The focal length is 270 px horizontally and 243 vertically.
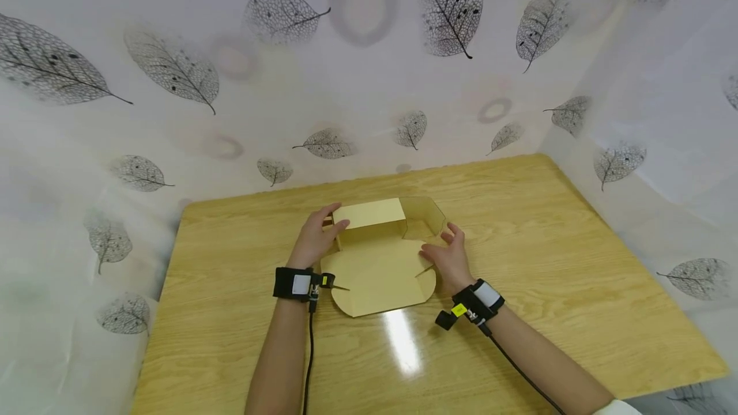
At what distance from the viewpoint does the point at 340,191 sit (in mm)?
714

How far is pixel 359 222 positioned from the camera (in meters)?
0.54

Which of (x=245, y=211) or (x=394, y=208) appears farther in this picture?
(x=245, y=211)

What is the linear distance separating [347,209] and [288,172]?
20.5 cm

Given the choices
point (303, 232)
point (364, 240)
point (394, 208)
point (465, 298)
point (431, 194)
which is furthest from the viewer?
point (431, 194)

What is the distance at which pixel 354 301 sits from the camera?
53.2cm

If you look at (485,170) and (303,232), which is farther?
(485,170)

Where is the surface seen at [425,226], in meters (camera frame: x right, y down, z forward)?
(0.131, 0.049, 0.635)

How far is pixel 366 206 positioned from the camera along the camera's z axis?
552 millimetres

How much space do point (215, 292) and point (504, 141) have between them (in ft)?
2.53

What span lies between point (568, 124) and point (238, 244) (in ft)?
2.76

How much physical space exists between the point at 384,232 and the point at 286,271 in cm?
25.7

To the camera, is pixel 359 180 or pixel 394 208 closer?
pixel 394 208

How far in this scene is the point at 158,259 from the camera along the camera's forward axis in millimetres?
582

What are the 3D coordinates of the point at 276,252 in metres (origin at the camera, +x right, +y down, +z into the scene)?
(-0.204, 0.109, 0.594)

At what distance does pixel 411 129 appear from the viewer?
0.60m

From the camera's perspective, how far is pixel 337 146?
0.61m

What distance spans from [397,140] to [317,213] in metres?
0.27

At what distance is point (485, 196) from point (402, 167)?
8.91 inches

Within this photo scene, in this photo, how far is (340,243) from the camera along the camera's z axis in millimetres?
599

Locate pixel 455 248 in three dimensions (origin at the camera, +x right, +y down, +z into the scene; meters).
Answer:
(0.157, 0.084, 0.503)

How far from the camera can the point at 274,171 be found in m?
0.65

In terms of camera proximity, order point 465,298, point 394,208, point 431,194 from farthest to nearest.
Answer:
point 431,194, point 394,208, point 465,298
